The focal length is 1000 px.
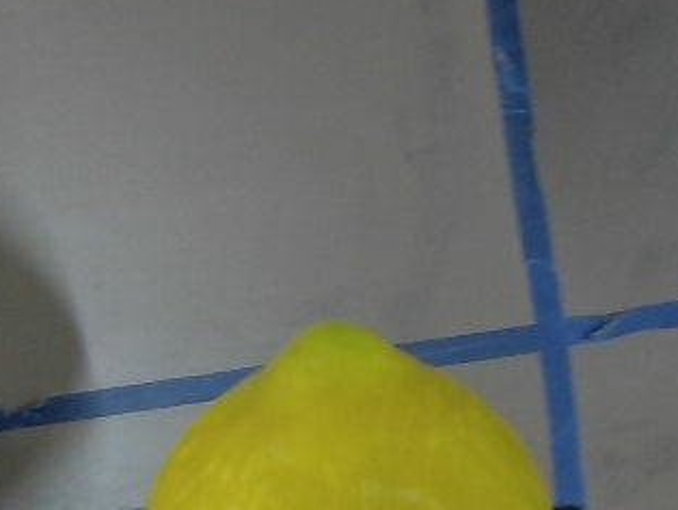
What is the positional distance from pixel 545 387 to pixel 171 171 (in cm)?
14.6

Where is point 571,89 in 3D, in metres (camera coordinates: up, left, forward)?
(0.053, -0.074, 0.326)

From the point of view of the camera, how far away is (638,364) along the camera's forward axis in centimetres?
34.9

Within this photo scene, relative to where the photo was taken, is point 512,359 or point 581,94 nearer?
point 581,94

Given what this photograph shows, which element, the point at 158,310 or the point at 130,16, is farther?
the point at 158,310

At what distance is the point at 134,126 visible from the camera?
323 millimetres

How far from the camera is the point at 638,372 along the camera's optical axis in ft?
1.15

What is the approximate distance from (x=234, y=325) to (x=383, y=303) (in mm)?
51

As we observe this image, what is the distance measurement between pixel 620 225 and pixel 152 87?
0.16 meters

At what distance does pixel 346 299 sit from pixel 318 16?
3.71 inches

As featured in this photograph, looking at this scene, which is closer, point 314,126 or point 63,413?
point 314,126

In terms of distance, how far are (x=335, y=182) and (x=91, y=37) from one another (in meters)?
0.09

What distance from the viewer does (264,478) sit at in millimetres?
133

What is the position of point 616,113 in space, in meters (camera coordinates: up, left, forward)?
(0.046, -0.089, 0.328)

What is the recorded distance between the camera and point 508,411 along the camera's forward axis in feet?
1.15

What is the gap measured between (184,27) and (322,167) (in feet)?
0.21

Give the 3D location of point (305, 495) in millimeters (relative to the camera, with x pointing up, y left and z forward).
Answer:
(-31, 4, 130)

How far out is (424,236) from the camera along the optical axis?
33.6cm

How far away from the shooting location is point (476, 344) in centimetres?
34.6

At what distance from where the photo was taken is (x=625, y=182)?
0.33 metres

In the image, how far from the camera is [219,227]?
0.33m
